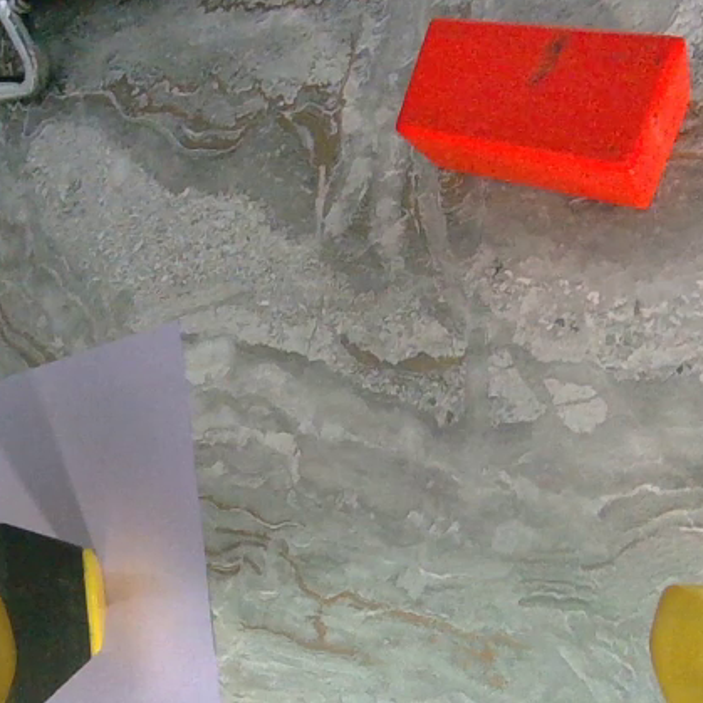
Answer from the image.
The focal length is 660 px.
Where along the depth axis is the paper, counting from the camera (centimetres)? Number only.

26.5

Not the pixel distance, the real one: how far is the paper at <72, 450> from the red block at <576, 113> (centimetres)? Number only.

21.8

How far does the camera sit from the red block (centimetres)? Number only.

14.2

